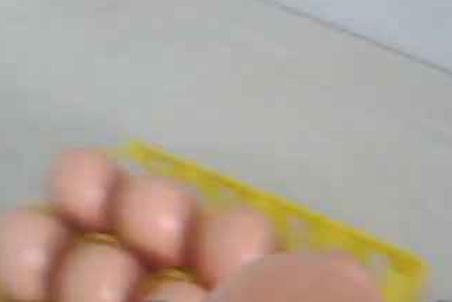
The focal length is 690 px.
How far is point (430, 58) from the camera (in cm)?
49.0
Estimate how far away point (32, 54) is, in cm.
56.6
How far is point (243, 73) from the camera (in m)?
0.52
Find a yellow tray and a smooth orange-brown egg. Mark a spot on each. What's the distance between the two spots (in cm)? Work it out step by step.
Yellow tray: at (400, 274), depth ≈ 38.1 cm
Smooth orange-brown egg: at (86, 177), depth ≈ 35.8 cm
Offset across the image ≈ 17.4 cm
Depth offset = 38.1 − 35.8 = 2.3 cm
Distance = √(offset across the image² + depth offset²) = √(17.4² + 2.3²) = 17.6 cm
